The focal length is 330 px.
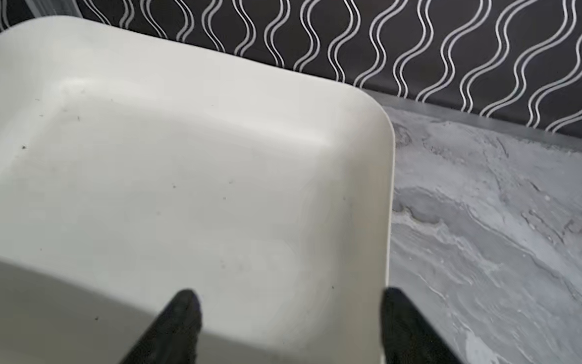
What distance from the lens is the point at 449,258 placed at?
306 mm

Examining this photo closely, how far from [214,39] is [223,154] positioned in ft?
0.553

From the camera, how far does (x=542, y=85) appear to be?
0.369 m

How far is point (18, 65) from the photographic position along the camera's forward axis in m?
0.307

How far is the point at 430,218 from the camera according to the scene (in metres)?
0.323

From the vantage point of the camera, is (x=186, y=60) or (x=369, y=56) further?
(x=369, y=56)

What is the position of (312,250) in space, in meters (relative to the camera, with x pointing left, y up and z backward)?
(-0.018, -0.052, -0.301)

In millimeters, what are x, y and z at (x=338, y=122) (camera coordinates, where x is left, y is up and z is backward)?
(-46, 57, -326)

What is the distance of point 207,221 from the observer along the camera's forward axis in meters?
0.305

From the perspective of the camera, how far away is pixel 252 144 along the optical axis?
0.348 meters

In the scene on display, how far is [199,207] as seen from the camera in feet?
1.020

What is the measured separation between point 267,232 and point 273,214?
17 millimetres

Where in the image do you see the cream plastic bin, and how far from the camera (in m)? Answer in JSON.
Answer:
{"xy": [158, 177], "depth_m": 0.321}

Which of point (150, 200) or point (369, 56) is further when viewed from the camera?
point (369, 56)

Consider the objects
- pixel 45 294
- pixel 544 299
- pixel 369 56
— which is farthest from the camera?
pixel 369 56

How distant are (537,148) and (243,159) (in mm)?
324

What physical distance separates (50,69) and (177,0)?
0.155m

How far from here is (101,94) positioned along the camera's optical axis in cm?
35.8
